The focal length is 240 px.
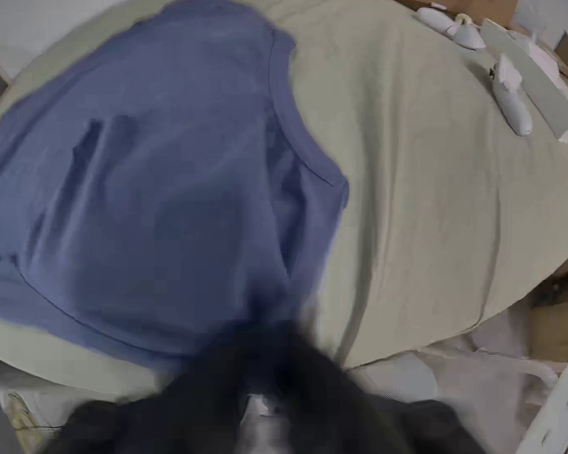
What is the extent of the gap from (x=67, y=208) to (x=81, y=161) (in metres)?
0.041

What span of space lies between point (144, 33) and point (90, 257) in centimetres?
27.5

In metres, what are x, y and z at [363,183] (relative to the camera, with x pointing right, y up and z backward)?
(0.053, 0.028, -0.150)

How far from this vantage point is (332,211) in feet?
0.465

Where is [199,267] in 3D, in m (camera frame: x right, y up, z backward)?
(-0.046, -0.022, -0.121)

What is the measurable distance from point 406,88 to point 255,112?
0.504 ft

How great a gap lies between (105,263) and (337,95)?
21.7 cm

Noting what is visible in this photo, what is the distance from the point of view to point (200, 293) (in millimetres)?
117

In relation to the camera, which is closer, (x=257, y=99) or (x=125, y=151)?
(x=125, y=151)

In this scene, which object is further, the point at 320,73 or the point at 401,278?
the point at 320,73

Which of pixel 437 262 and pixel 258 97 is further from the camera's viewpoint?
pixel 258 97

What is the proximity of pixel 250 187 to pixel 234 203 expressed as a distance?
0.043 feet

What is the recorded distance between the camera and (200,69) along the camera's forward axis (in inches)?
6.62

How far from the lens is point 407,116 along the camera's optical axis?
0.563 feet

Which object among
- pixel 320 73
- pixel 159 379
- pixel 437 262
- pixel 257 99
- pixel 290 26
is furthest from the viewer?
pixel 290 26

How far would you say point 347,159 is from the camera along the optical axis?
156 mm

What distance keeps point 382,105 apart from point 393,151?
5.1cm

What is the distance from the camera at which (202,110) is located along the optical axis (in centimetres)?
15.4

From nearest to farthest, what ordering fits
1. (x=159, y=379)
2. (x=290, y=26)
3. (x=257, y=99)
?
(x=159, y=379) → (x=257, y=99) → (x=290, y=26)

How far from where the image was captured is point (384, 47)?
8.48 inches

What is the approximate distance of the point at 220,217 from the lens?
0.425ft

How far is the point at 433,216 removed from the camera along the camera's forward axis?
0.463 feet

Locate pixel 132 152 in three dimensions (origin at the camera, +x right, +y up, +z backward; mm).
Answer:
(-109, 55, -141)
